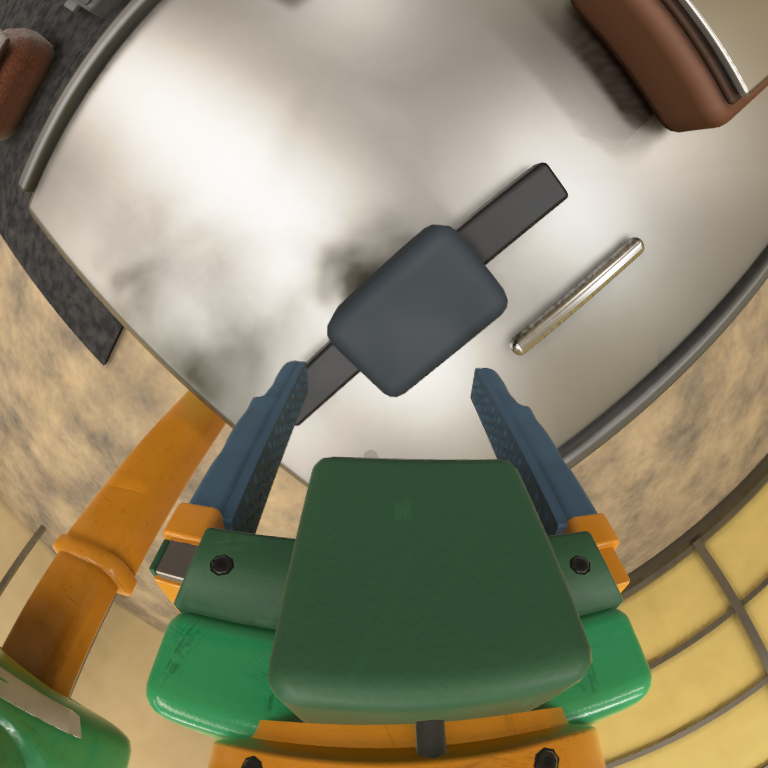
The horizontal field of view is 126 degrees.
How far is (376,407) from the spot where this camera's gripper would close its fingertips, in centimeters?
10.6

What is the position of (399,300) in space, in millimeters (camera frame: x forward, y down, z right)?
(169, -41, 8)

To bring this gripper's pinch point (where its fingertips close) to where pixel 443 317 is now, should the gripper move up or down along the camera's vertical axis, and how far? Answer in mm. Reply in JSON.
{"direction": "up", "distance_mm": 32}

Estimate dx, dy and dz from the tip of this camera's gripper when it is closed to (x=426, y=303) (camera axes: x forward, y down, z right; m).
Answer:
(0.001, -0.038, 0.018)

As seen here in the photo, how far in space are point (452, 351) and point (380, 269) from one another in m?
0.060

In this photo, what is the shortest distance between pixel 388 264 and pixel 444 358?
5.8 cm

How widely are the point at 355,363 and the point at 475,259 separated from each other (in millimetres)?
83

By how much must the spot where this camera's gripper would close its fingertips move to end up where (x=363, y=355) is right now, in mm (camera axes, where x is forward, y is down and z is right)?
(14, -13, -14)

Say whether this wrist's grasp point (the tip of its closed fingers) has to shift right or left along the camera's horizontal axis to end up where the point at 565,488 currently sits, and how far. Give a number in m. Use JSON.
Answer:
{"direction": "right", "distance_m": 0.049}

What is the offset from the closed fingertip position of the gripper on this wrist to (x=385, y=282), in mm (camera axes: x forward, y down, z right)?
(-2, -48, -3)

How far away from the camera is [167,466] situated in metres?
0.536

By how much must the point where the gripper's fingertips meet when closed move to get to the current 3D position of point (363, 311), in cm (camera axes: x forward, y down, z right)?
(0.4, -3.4, -1.4)

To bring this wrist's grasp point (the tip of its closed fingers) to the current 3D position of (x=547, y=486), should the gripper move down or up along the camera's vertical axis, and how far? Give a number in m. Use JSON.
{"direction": "down", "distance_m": 0.032}

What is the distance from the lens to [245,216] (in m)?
0.207

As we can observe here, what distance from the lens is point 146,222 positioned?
0.203 metres

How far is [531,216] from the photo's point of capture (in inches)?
7.50

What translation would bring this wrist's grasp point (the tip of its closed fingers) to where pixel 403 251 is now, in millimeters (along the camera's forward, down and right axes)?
(1, -66, 7)

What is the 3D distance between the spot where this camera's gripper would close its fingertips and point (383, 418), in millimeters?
113

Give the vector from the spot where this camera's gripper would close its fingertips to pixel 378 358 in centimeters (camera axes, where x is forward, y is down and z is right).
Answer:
(1.5, -1.1, -0.6)

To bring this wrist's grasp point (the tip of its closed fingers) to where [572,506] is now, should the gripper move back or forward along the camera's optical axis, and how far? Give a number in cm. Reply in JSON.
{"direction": "back", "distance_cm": 8.8}
